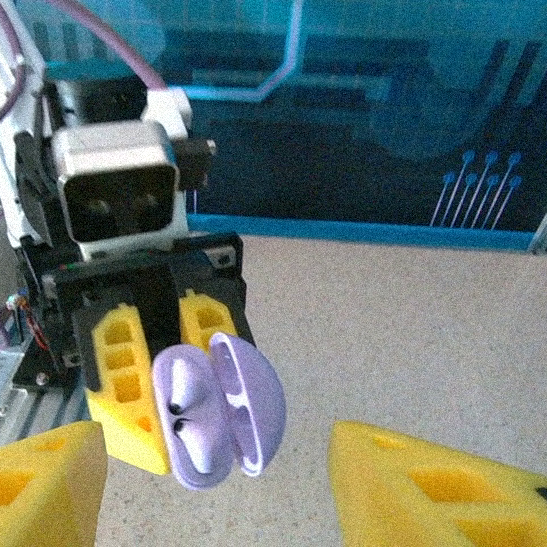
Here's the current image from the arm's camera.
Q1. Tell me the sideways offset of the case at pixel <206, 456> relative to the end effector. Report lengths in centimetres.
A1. 0.3 to the left

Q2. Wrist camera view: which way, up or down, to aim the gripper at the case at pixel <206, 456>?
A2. down

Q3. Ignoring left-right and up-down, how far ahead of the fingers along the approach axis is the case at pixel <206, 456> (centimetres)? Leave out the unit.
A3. 3.5

